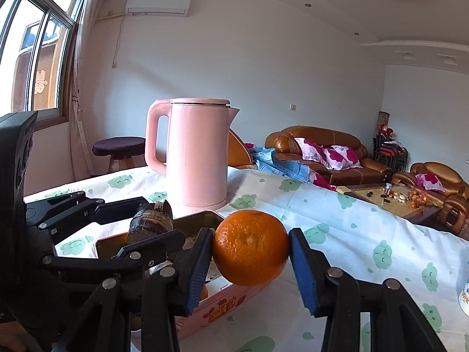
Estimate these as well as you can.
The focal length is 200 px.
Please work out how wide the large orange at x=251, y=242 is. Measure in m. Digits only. 0.042
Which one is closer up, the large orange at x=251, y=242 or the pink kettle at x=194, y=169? large orange
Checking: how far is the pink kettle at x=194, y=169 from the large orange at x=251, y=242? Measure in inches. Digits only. 12.0
